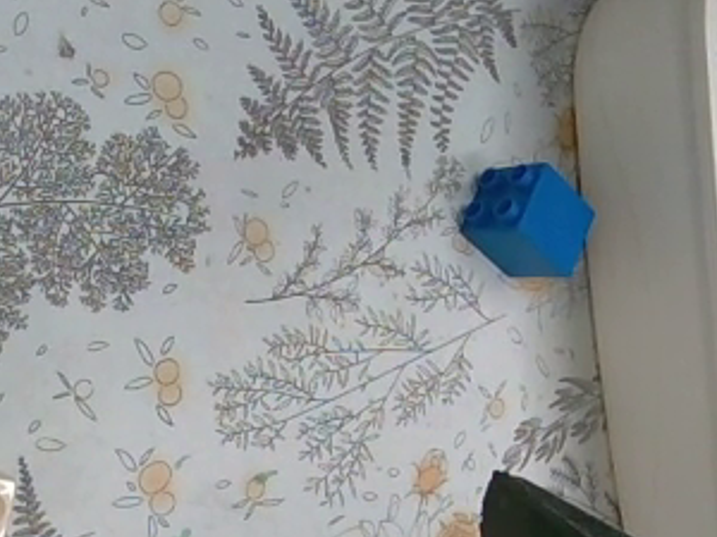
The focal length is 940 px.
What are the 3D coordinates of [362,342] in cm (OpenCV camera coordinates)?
(0.1, 3.0, 37.3)

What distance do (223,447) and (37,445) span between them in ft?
0.234

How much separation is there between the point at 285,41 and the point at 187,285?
0.318ft

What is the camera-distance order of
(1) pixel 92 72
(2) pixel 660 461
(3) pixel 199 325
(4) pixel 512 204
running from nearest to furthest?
1. (1) pixel 92 72
2. (3) pixel 199 325
3. (4) pixel 512 204
4. (2) pixel 660 461

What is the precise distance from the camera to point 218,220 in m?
0.329

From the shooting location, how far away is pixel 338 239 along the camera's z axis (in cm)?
36.5

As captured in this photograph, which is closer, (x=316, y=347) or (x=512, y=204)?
(x=316, y=347)

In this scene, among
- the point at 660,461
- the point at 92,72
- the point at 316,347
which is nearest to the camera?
the point at 92,72

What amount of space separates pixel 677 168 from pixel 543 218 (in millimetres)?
56

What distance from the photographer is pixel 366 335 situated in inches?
14.72

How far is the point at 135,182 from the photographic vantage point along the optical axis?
1.010 ft

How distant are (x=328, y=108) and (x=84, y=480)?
0.165 m

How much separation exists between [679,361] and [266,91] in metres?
0.211

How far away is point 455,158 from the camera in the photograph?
40.7 centimetres

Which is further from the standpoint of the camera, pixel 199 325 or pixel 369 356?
pixel 369 356

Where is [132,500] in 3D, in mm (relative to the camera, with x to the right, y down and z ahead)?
(-76, 78, 305)

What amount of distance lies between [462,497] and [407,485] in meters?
0.034

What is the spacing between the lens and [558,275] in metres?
0.407

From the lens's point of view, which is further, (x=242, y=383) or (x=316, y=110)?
(x=316, y=110)

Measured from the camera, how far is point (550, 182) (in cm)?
39.6

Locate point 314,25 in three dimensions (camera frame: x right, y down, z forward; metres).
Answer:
(-0.017, -0.089, 0.358)

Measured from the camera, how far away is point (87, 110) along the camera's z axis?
0.297 meters

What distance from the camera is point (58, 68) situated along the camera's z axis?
291 mm
